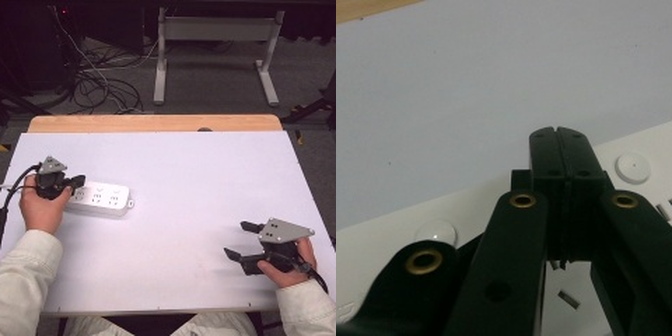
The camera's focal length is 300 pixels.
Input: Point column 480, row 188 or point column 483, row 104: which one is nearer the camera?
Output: point column 480, row 188
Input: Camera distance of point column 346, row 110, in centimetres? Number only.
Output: 19.4
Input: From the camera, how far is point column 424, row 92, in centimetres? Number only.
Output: 19.9
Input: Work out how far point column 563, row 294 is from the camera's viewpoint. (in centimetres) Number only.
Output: 10.0
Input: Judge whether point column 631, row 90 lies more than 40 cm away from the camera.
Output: no
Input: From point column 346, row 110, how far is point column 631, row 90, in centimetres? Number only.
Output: 18.3
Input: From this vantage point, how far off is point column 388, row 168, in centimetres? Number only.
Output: 16.9
